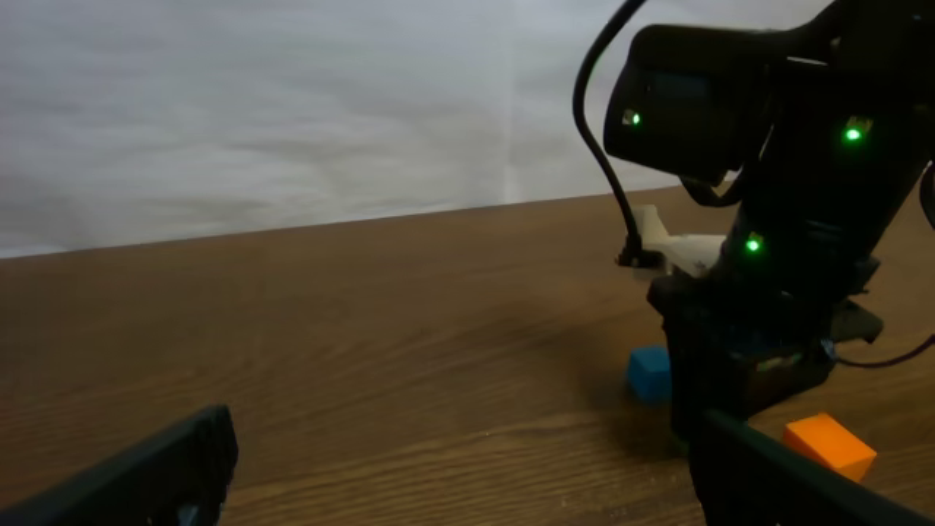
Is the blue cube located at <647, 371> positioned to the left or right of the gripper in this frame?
right
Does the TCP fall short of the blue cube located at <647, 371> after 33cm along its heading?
no
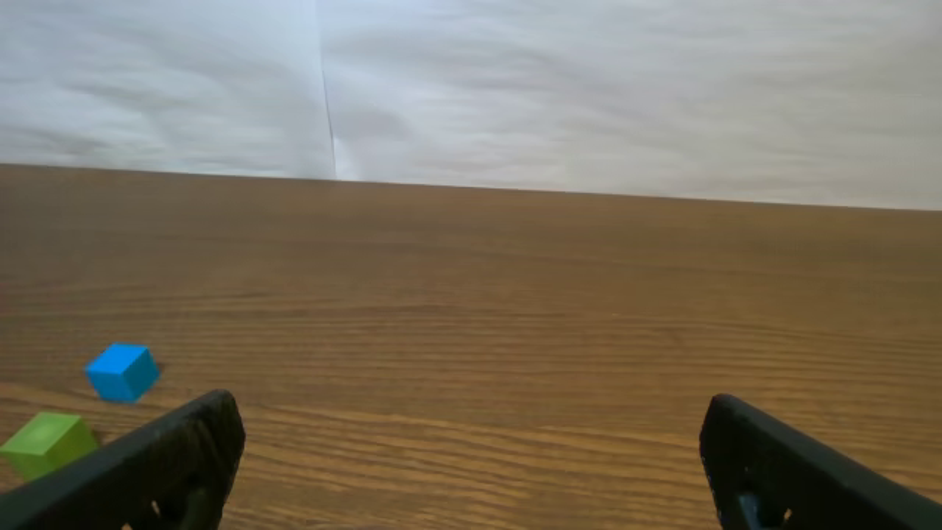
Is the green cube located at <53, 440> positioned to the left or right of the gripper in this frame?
left
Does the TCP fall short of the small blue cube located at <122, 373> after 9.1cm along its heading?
yes
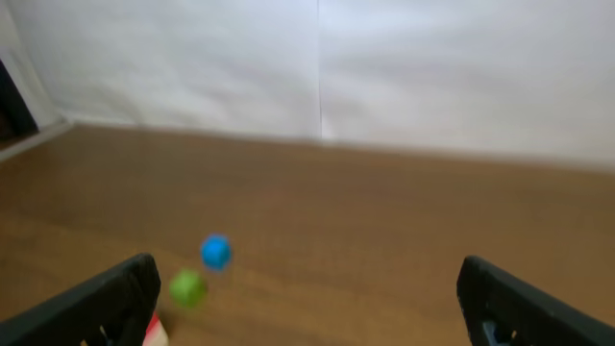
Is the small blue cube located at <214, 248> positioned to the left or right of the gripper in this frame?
left
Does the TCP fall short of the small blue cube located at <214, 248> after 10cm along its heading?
yes
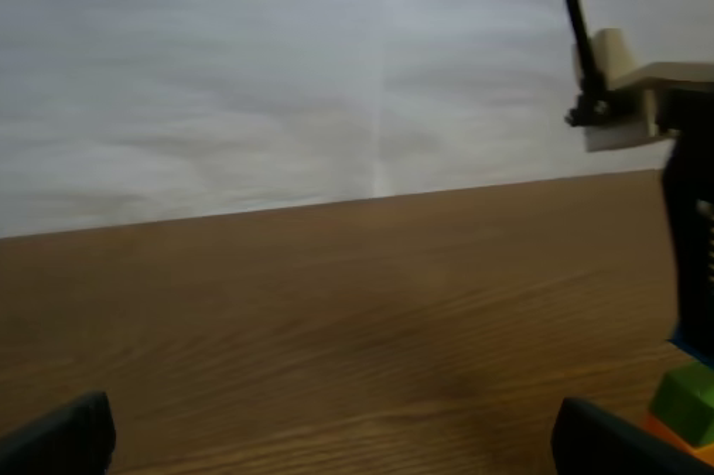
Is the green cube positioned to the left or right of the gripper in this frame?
right
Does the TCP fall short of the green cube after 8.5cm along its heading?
yes
